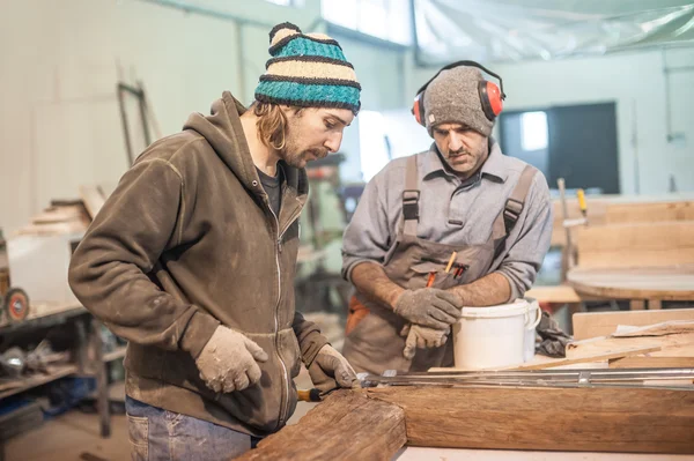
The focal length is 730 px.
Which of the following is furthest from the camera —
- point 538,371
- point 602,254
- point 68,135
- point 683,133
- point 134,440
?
point 683,133

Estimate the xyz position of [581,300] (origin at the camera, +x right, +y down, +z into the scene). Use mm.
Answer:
(1243, 374, 3859)

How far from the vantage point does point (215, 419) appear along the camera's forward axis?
1763mm

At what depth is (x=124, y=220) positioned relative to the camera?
5.14 ft

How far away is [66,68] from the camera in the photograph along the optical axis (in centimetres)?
566

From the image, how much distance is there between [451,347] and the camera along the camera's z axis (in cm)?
257

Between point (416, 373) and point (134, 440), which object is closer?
point (134, 440)

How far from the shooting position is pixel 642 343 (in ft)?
7.47

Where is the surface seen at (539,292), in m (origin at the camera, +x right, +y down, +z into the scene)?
(1.07, 0.35, 4.04)

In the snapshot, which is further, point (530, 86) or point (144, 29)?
point (530, 86)

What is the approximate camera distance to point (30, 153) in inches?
212

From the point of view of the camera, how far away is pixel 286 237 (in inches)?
76.1

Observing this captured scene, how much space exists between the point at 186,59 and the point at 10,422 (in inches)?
140

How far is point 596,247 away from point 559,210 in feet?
3.58

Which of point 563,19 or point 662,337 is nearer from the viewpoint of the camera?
point 662,337

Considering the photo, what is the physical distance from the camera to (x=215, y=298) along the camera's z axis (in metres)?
1.76

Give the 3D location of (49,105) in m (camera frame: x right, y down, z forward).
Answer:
(-2.25, -0.94, 5.49)

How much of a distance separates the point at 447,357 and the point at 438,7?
21.0ft

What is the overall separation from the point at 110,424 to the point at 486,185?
3796 mm

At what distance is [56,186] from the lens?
5.59m

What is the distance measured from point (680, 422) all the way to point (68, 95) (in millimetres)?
5133

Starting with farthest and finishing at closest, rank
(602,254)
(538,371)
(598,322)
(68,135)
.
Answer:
(68,135) → (602,254) → (598,322) → (538,371)

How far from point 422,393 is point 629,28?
570 centimetres
